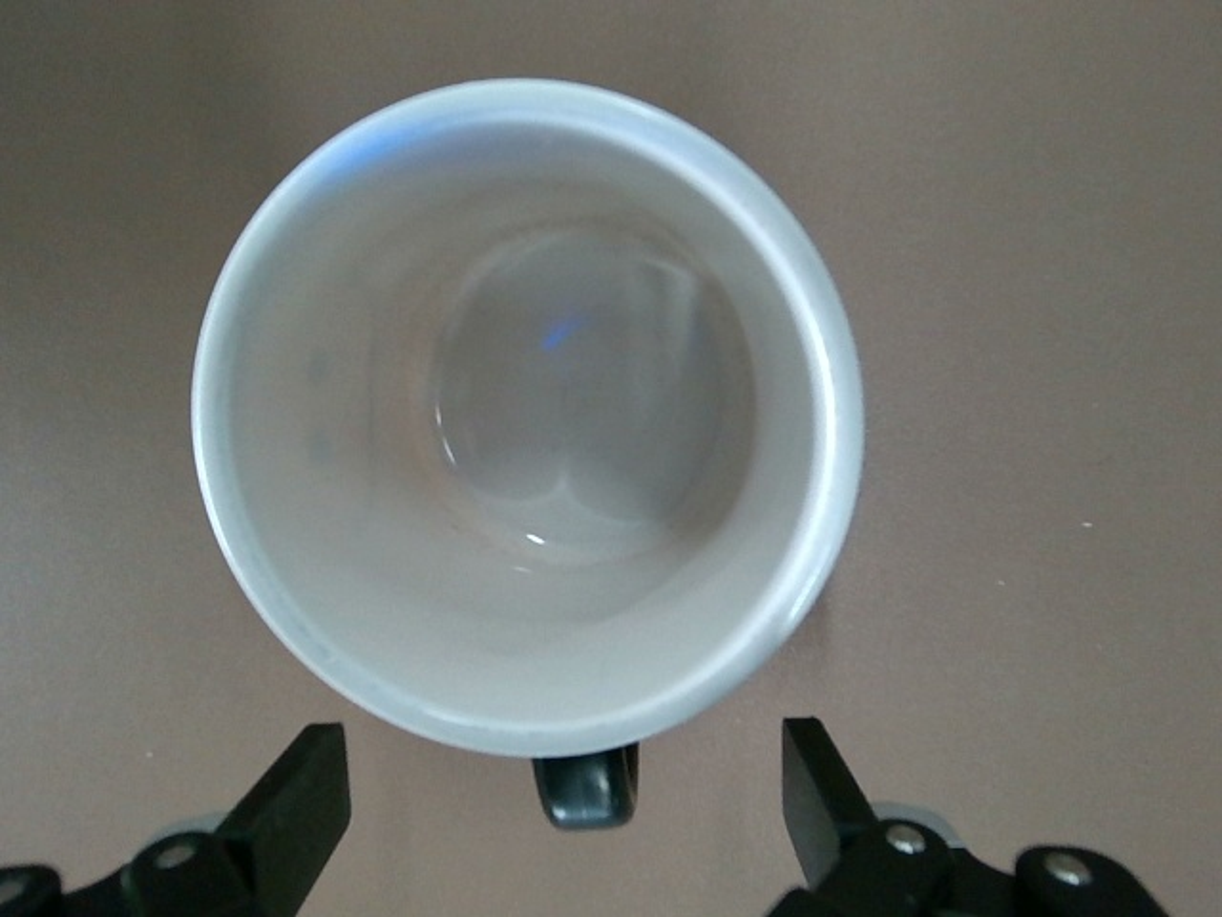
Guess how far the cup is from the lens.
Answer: 188 mm
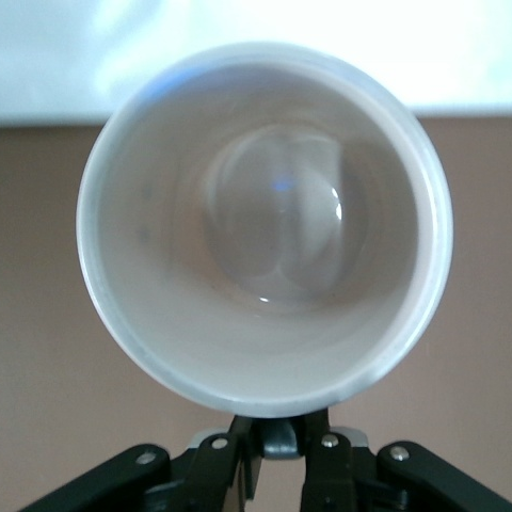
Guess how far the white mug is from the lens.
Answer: 192 mm
